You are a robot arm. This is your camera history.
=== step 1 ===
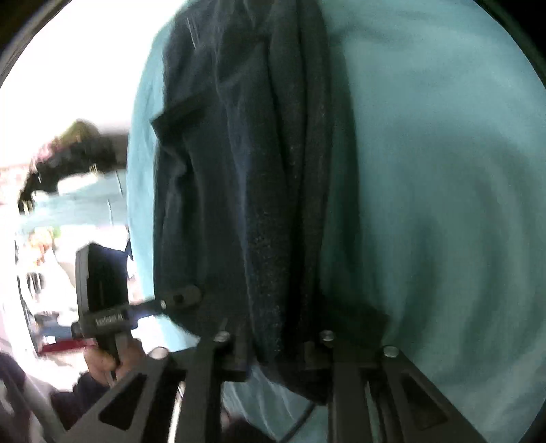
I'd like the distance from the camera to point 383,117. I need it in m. 0.079
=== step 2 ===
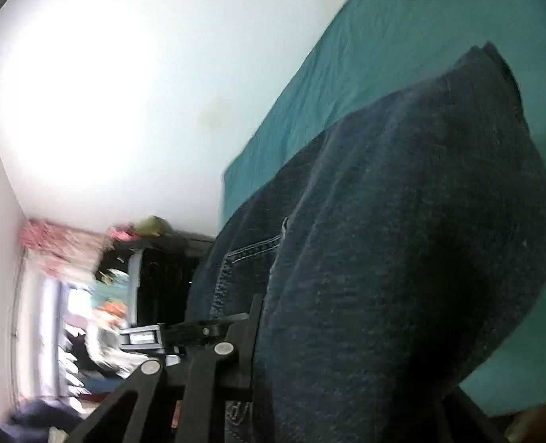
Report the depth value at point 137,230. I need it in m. 1.985
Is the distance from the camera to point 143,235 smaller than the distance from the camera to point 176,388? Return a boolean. false
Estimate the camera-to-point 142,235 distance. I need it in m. 2.006
